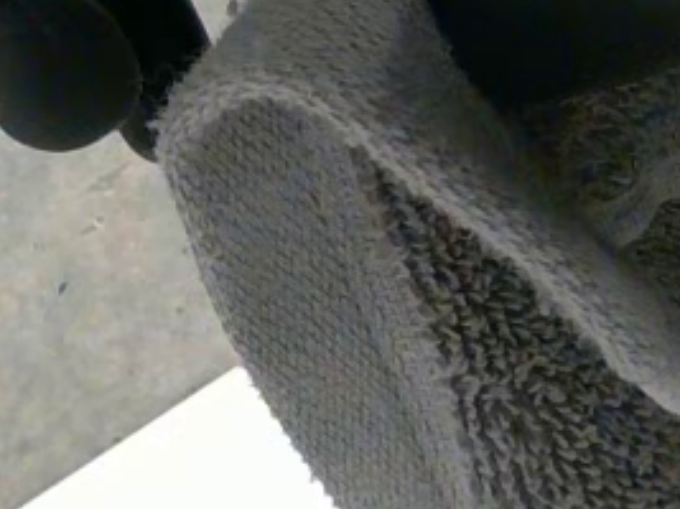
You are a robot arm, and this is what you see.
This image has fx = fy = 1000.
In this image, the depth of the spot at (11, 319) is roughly 594 millimeters.
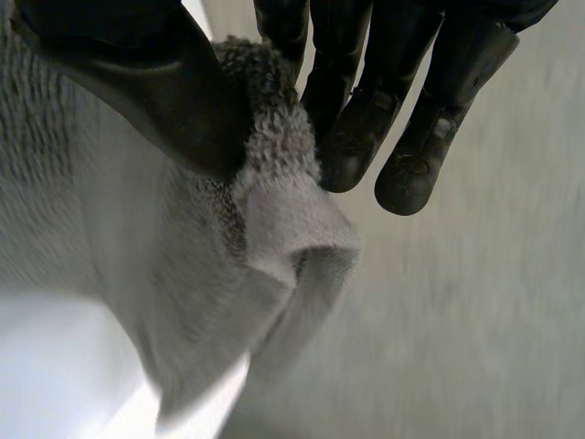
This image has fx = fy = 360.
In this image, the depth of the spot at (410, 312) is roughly 647 millimeters.
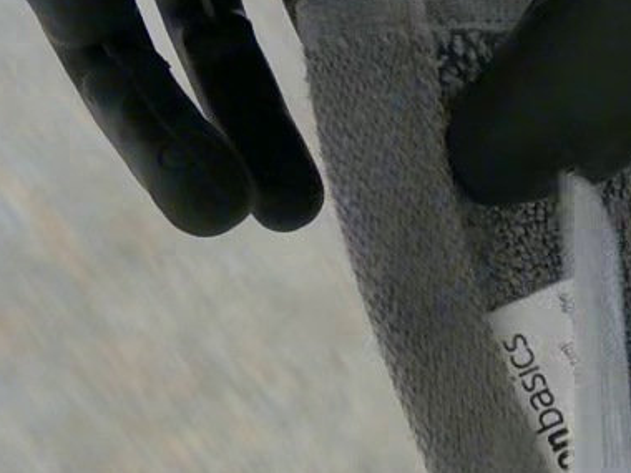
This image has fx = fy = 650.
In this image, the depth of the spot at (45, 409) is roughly 595 millimeters.
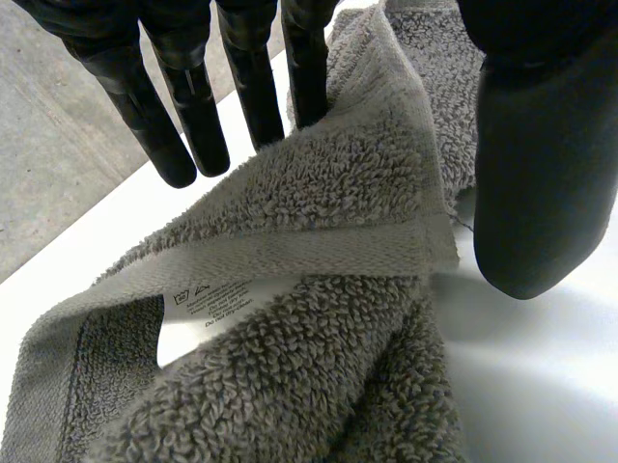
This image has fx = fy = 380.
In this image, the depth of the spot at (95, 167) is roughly 557 millimeters.
